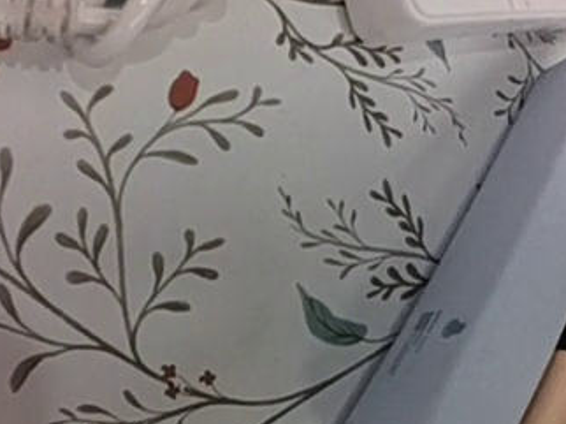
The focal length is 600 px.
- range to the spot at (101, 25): 129 millimetres
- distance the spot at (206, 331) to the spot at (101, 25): 81 millimetres
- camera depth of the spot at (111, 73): 147 millimetres
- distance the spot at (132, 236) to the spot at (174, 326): 25 millimetres
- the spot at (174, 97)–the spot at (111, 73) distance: 18 millimetres
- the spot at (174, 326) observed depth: 151 millimetres
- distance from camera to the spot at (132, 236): 147 millimetres
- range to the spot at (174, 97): 155 millimetres
